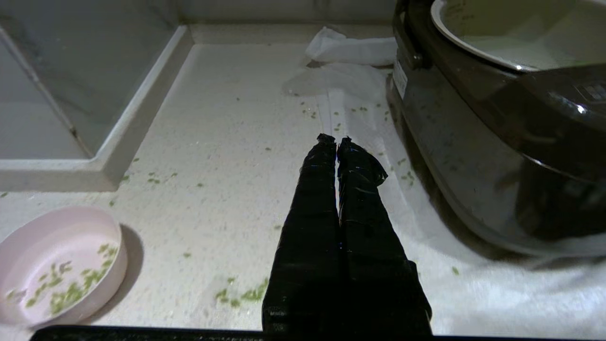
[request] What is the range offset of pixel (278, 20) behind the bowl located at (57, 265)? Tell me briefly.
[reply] Looks like 34.6 centimeters.
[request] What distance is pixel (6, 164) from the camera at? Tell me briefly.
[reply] Close to 37.8 centimeters.
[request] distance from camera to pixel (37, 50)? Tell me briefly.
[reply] 30.2 centimeters, roughly.
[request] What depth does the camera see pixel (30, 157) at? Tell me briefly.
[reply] Approximately 37.6 centimeters.
